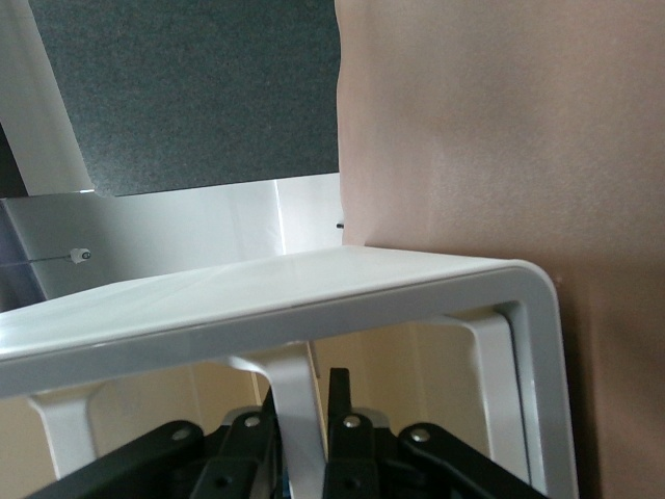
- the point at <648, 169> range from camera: 4 in
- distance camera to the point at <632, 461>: 5 in
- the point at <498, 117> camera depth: 6 in
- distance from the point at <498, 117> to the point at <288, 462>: 6 in
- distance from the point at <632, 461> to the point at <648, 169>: 3 in
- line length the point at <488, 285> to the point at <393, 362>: 3 in
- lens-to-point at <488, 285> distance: 5 in
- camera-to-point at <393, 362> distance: 7 in
